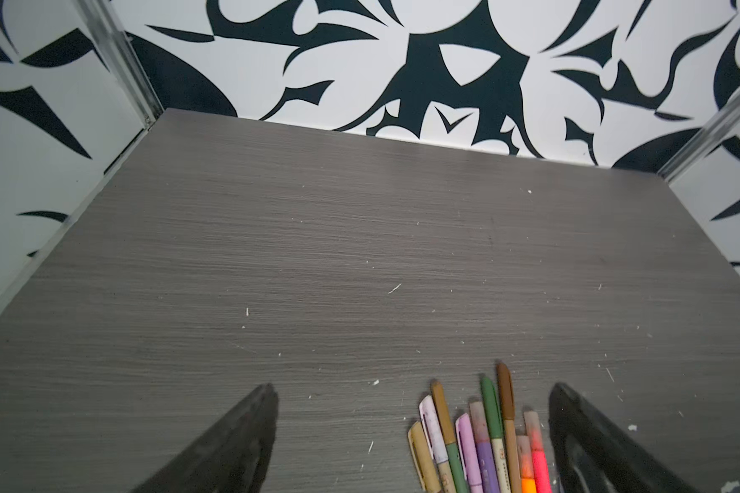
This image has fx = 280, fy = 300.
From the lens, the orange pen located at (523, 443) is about 0.31 m away.
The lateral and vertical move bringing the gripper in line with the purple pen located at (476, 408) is 0.08 m to the right and 0.22 m down.
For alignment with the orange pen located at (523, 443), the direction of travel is right.
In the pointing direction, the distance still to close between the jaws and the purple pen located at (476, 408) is 0.14 m.
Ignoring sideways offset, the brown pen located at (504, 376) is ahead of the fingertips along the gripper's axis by 0.18 m.
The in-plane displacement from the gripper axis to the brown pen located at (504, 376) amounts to 0.12 m to the right and 0.21 m down.
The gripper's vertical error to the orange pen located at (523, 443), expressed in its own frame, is 0.24 m down.
